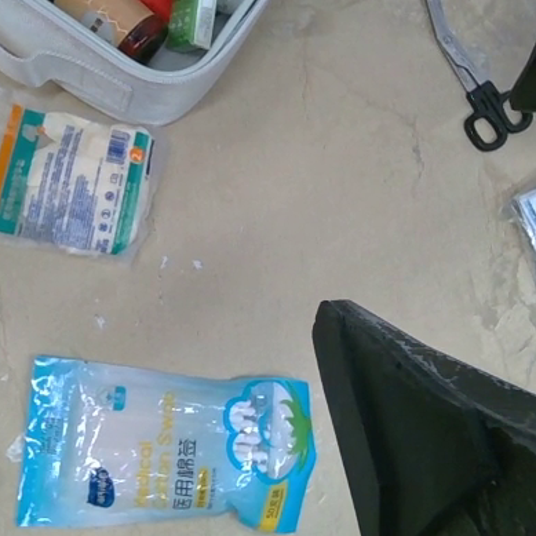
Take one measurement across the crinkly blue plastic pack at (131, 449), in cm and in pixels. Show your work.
True size ≈ 17.4 cm
Opposite edges: (25, 440), (313, 467)
Size in the image = √((313 - 25)² + (467 - 440)²) = 289 px
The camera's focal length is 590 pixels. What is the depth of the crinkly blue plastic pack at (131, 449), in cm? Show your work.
Distance = focal length · true size / size in the image = 590 · 17.4 / 289 = 35.5 cm
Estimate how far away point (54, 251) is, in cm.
36.0
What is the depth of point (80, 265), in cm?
36.8
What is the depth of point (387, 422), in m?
0.113
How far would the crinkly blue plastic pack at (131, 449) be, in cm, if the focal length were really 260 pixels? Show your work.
Distance = focal length · true size / size in the image = 260 · 17.4 / 289 = 15.7 cm
